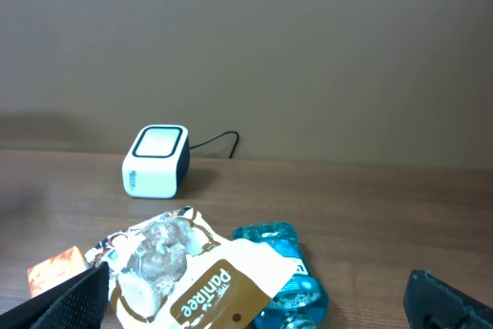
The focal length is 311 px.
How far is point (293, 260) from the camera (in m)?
0.313
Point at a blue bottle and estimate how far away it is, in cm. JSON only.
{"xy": [304, 295], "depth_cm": 28.0}
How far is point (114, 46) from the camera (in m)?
0.571
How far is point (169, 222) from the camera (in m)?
0.391
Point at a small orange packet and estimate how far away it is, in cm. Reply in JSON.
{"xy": [56, 271], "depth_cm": 30.2}
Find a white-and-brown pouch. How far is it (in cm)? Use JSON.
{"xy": [201, 286], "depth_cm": 28.8}
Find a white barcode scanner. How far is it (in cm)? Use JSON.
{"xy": [155, 160], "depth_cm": 48.5}
